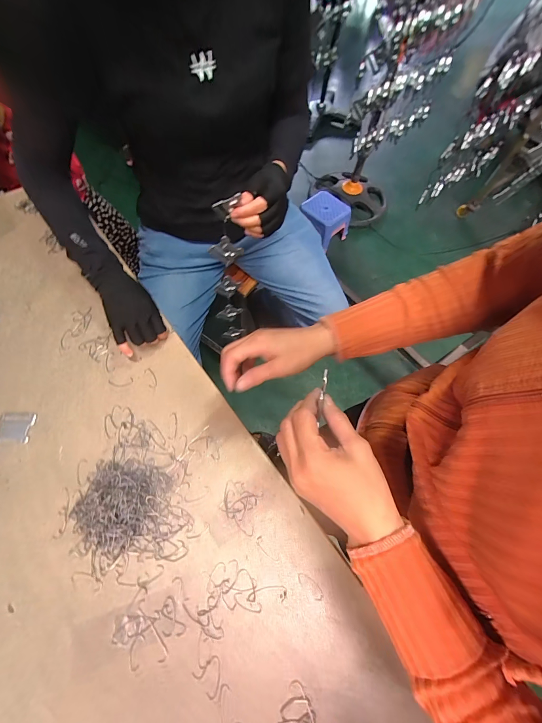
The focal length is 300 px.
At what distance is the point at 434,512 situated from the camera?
258 millimetres

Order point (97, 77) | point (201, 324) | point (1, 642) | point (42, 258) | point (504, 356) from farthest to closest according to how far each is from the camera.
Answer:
point (201, 324)
point (42, 258)
point (97, 77)
point (1, 642)
point (504, 356)

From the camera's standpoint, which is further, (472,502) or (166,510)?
(166,510)

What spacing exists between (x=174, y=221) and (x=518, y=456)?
0.671m

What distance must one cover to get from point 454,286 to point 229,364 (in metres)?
0.260

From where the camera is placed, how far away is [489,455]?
19.7cm

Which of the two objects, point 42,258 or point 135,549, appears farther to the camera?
point 42,258

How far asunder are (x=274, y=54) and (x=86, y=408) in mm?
618

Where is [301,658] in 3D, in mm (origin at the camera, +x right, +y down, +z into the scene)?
(35, 350, 359)

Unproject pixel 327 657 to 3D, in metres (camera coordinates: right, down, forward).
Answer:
(0.065, 0.350, 0.361)

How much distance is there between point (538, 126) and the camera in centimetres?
172.9

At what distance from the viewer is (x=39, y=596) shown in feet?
1.185

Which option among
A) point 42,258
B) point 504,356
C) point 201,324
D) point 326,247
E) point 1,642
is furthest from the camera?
point 326,247

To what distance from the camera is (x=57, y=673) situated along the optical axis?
33.5cm

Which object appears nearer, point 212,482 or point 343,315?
point 343,315

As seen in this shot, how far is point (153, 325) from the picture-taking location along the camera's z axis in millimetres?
464

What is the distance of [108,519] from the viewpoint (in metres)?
0.374

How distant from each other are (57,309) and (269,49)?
0.537 metres

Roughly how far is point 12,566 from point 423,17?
3.755 ft

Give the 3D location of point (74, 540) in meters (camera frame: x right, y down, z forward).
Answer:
(-0.257, 0.233, 0.386)

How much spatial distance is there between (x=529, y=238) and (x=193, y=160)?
51.9 cm

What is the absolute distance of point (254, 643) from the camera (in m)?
0.359

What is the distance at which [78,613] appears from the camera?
358 millimetres
